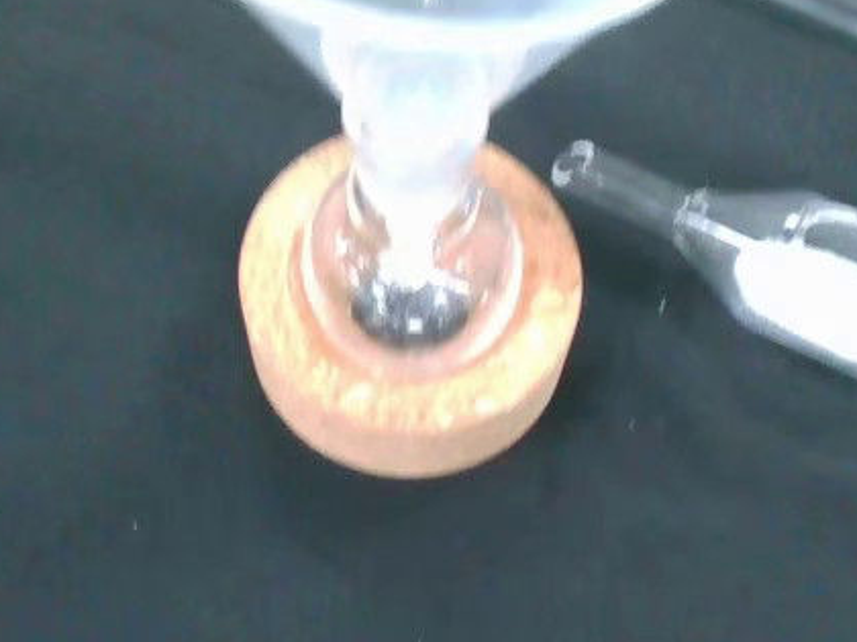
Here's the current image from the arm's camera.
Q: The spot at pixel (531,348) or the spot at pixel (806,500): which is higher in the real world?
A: the spot at pixel (531,348)
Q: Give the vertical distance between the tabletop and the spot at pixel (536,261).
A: 3.1 centimetres
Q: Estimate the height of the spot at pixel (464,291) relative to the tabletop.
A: 3.7 centimetres
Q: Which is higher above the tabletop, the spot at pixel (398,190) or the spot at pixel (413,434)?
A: the spot at pixel (398,190)
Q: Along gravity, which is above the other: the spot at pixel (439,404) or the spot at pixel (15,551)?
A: the spot at pixel (439,404)
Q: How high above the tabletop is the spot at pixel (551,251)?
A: 3.0 centimetres
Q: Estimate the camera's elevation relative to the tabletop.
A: 28.4 centimetres
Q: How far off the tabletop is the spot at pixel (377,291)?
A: 3.6 centimetres
